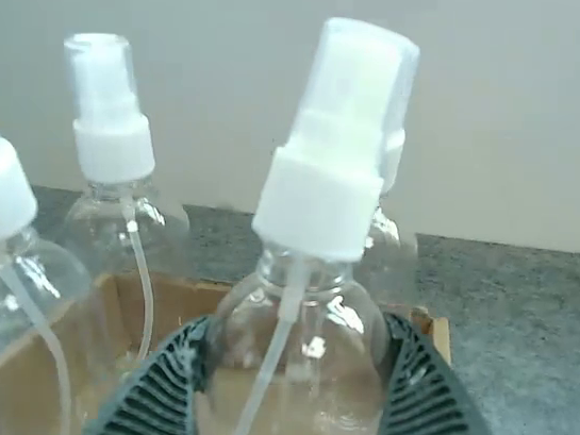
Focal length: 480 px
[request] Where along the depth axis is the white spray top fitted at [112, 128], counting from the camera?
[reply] Roughly 0.141m.
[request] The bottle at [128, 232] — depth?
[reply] Looks like 0.158m.
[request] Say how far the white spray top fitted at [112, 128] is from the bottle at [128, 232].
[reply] I'd say 0.035m.
